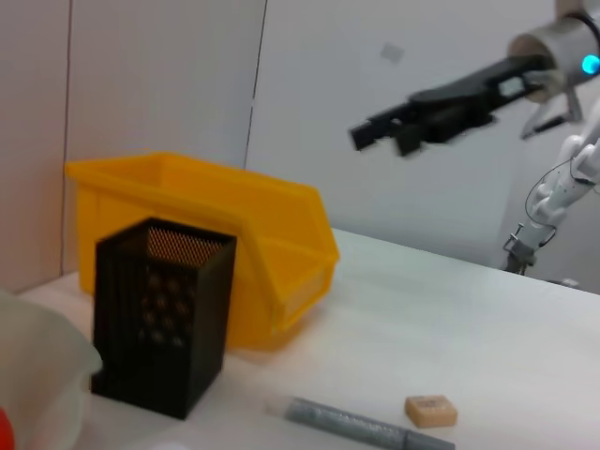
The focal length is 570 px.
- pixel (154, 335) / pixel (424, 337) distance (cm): 28.6
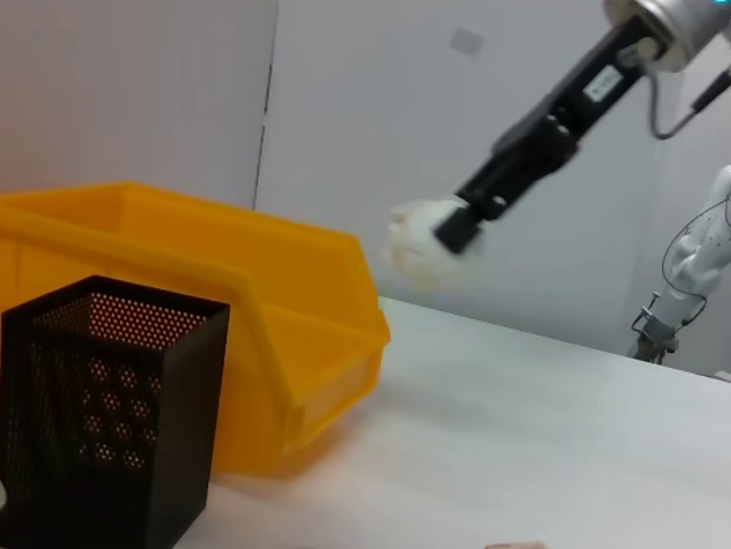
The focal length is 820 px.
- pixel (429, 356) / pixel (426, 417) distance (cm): 12.7
